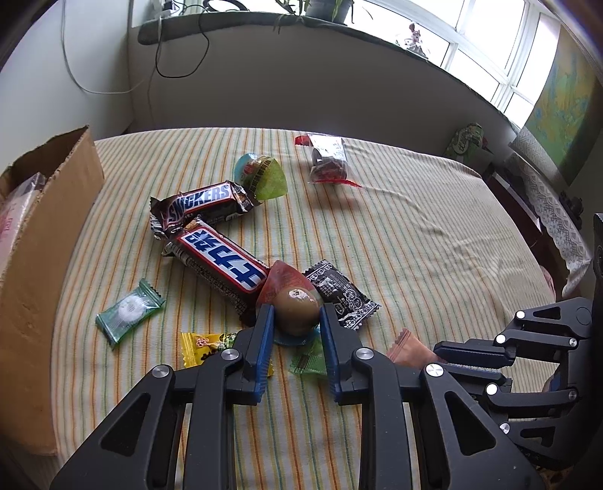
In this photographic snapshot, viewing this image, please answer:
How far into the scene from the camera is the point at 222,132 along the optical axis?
0.247 metres

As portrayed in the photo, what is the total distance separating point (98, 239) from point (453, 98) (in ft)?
3.212

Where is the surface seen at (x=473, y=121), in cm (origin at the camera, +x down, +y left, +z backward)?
(-51.4, -70.9, -61.7)

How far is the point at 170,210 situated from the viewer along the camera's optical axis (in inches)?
5.77

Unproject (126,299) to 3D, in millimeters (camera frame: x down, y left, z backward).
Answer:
(30, 105, -111)

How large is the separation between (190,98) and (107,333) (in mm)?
644

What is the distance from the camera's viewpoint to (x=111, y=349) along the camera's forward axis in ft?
0.306

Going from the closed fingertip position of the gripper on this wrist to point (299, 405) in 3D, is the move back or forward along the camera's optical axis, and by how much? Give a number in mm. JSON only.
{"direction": "back", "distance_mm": 28}

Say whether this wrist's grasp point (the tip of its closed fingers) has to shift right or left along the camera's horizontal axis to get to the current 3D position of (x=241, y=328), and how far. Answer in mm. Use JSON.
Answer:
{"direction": "left", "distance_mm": 31}

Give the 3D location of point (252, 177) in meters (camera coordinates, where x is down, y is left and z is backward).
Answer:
(-0.059, 0.037, -0.182)

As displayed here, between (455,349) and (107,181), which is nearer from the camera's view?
(455,349)

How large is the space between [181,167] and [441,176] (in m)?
0.351

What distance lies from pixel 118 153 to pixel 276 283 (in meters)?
0.253

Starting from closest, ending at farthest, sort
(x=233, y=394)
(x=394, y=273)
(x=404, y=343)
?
1. (x=233, y=394)
2. (x=404, y=343)
3. (x=394, y=273)

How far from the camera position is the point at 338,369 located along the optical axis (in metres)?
0.074

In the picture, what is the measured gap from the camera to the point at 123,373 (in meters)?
0.088

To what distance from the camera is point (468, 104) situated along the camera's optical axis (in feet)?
1.838

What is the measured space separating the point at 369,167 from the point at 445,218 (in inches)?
4.32

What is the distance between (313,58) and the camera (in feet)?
1.513

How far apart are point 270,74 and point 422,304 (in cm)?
63.1

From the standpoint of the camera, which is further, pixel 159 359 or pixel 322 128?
pixel 322 128

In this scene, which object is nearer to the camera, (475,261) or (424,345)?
(424,345)

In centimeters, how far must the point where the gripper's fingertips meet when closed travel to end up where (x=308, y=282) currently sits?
1.8

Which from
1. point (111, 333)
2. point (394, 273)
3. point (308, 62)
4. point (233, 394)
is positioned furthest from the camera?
point (308, 62)

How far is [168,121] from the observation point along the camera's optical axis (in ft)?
1.733

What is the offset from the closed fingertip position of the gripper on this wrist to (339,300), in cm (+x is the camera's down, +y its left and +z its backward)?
(-0.4, -2.6, -0.5)

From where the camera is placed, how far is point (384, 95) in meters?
0.561
